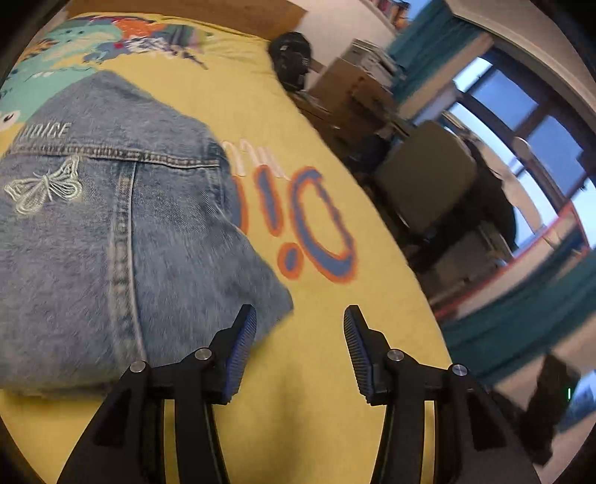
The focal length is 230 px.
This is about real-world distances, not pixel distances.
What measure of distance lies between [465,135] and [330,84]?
1060 mm

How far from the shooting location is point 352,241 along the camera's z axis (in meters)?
0.372

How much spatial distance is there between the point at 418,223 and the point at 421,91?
1.336 m

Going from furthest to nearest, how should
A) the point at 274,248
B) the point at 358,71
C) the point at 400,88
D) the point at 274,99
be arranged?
the point at 400,88
the point at 358,71
the point at 274,99
the point at 274,248

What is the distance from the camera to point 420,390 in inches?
2.19

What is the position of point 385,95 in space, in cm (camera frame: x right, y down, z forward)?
(60.4, -107.8, 124.6)

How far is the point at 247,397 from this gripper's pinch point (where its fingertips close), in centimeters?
9.3

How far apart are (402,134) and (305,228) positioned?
127.4 centimetres

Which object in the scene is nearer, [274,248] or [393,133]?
[274,248]

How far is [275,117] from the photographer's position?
533 millimetres

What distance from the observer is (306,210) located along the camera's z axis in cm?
34.4

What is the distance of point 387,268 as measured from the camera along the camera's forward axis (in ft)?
1.300

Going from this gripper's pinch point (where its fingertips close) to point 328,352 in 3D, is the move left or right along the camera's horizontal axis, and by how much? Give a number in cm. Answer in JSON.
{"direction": "right", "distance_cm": 3.1}

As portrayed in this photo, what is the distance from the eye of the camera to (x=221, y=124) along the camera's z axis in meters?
0.359

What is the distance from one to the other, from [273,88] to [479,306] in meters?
1.657

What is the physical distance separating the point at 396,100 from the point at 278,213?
1829 mm

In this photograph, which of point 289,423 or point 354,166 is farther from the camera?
point 354,166

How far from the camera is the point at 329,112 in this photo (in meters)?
1.347

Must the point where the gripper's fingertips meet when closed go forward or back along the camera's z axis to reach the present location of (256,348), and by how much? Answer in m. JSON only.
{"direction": "forward", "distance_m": 0.050}

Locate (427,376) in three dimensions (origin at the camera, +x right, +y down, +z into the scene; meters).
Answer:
(0.047, 0.046, 0.065)

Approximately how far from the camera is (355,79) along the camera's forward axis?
45.79 inches

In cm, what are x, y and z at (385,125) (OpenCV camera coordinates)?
(65.0, -93.5, 144.9)

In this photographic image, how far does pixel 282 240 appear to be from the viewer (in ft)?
0.903

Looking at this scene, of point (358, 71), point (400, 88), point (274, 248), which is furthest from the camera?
point (400, 88)

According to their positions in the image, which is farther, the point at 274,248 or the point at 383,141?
the point at 383,141

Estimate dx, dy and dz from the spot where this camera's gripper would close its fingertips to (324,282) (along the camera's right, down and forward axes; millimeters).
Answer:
(31, 6, 145)

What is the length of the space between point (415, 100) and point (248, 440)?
2.090m
